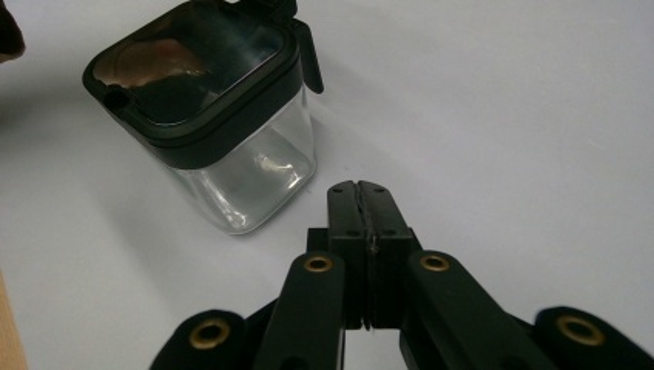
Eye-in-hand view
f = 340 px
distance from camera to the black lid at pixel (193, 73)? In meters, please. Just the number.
0.129
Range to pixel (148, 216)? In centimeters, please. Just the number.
19.8
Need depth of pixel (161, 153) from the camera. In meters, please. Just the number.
0.122
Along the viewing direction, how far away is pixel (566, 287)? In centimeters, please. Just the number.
15.9
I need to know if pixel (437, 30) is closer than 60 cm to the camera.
yes
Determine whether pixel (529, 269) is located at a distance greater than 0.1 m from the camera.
yes
